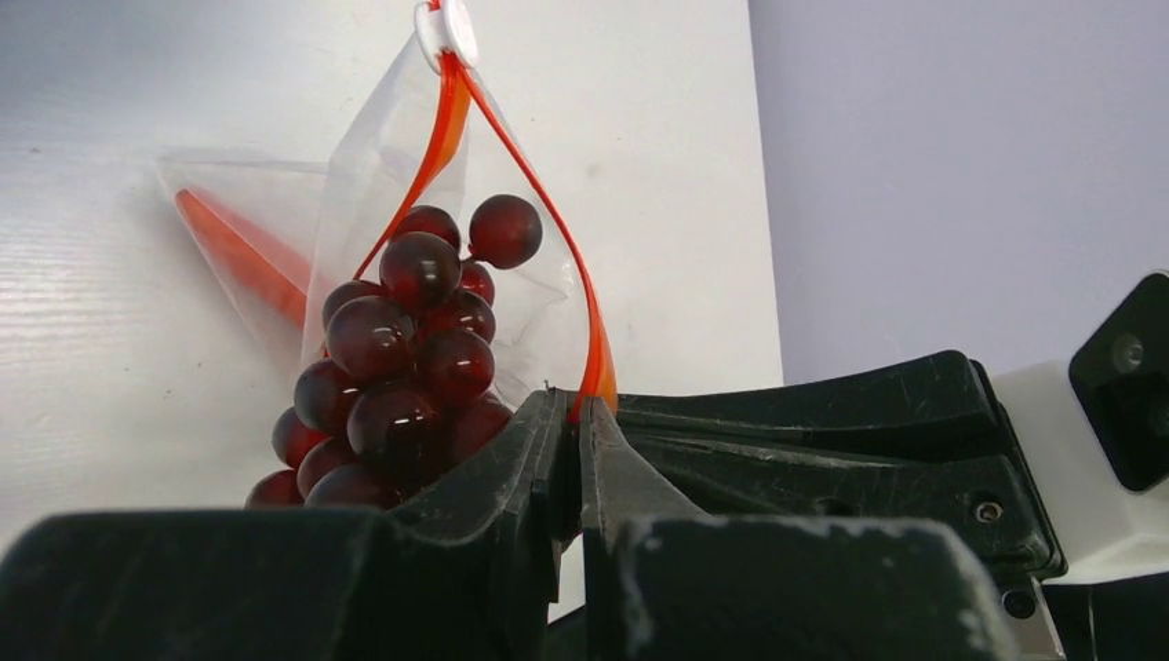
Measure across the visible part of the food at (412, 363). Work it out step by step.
Real span ~ 4.5 cm
Endpoints: (326, 329), (492, 395)
Span in the image = sqrt((492 - 326)**2 + (395 - 329)**2) = 179 px
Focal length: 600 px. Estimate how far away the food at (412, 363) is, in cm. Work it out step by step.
Depth = focal length * real span / span in the image = 600 * 4.5 / 179 = 15.1 cm
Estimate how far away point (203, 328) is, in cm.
28.6
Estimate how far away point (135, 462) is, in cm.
26.3
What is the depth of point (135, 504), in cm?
26.2
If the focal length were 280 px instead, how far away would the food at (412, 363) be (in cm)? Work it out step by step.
Depth = focal length * real span / span in the image = 280 * 4.5 / 179 = 7.0 cm
